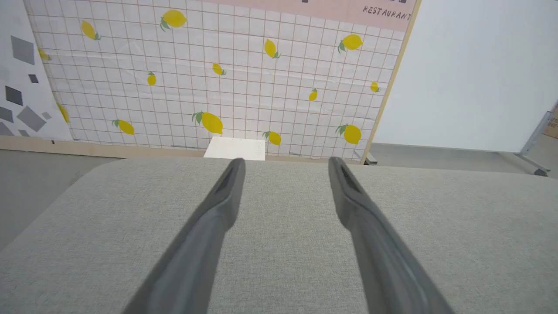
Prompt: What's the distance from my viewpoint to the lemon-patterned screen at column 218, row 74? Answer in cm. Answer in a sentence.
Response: The lemon-patterned screen at column 218, row 74 appears at a camera distance of 73.5cm.

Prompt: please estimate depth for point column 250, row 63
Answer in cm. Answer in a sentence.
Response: The z-distance from the camera to point column 250, row 63 is 72.3cm.

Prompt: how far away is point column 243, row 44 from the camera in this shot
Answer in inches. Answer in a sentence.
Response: The distance from the camera to point column 243, row 44 is 27.3in.

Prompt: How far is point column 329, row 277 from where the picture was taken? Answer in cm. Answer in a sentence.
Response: The camera sees point column 329, row 277 at a depth of 21.0cm.

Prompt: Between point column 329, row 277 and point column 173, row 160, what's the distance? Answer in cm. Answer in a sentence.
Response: As the crow flies, point column 329, row 277 to point column 173, row 160 is 29.8cm.

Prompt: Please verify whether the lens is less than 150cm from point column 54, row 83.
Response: Yes

